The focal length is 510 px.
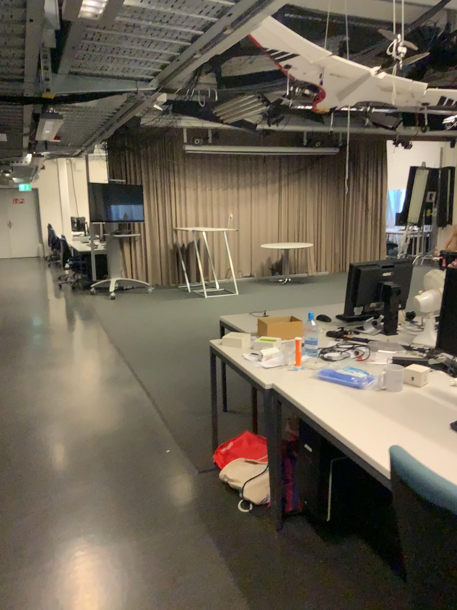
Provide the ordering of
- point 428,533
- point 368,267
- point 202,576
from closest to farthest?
1. point 428,533
2. point 202,576
3. point 368,267

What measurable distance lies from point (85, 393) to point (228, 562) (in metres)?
2.31

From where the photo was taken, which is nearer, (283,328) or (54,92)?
(54,92)

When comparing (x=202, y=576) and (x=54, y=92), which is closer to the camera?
(x=202, y=576)

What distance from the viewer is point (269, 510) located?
2.49 m

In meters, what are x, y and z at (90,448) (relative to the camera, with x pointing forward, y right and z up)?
(3.24, -0.87, -0.95)

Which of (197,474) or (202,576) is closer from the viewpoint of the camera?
(202,576)

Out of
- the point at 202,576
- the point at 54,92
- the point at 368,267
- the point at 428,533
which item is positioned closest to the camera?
the point at 428,533

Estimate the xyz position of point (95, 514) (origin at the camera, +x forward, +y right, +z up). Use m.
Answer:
(2.55, -0.66, -1.08)

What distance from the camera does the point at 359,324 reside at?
311 cm

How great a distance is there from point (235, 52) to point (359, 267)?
1.48 m

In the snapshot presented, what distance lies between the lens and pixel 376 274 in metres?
3.11

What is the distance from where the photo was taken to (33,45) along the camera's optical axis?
1831 mm

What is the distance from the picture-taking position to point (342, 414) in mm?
1966

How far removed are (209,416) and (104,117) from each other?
2.29 meters

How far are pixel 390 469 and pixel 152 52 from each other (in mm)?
1814

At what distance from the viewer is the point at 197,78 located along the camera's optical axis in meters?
2.48

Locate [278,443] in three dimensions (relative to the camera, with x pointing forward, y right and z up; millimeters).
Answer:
(2328, 234, -663)

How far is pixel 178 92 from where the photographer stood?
109 inches

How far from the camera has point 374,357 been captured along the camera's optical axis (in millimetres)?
2609

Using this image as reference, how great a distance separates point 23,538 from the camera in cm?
237

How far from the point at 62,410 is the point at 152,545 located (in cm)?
179

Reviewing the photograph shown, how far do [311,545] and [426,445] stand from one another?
88cm
